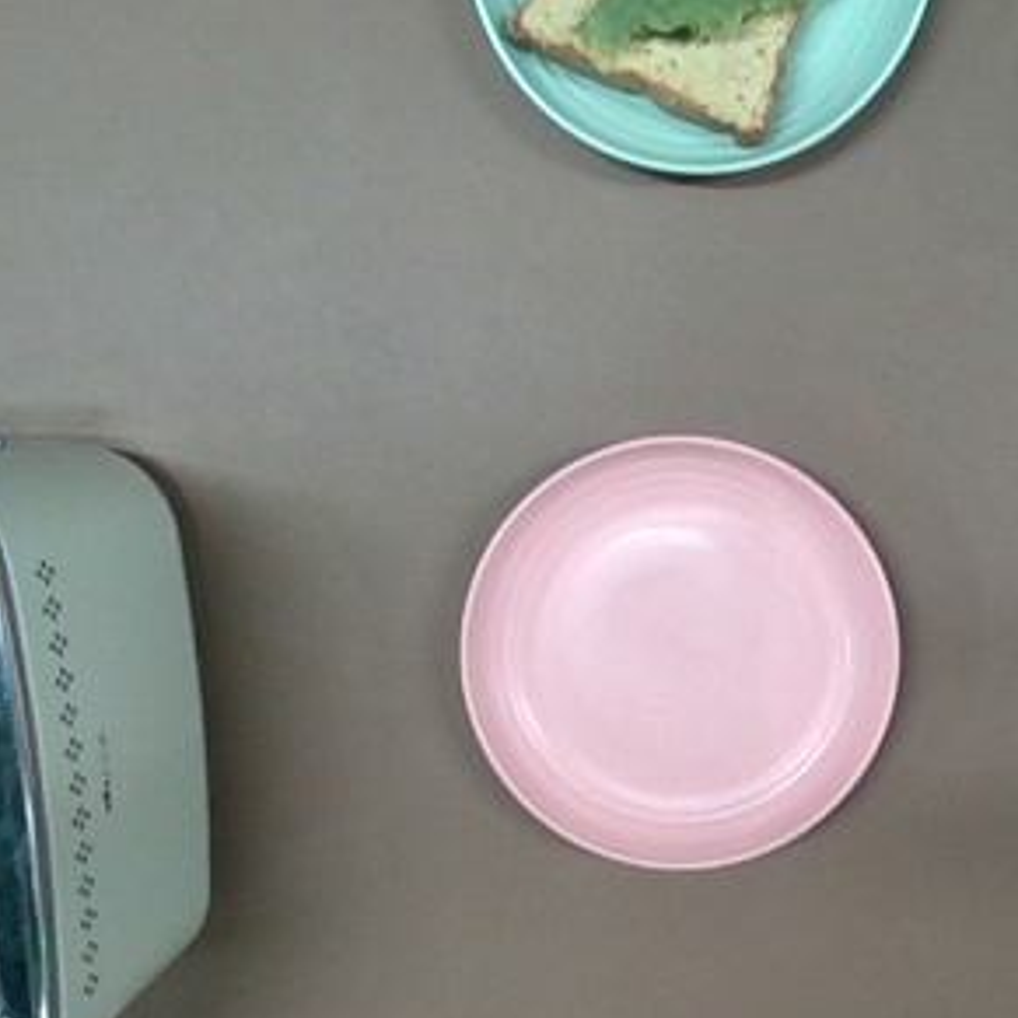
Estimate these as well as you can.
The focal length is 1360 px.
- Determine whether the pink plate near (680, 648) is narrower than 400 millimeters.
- yes
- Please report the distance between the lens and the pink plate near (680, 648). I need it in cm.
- About 63.8 centimeters from the camera.
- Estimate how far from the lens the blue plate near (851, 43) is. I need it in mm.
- Maybe 580 millimeters.
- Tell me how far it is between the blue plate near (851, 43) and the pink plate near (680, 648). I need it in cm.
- I get 27.6 centimeters.
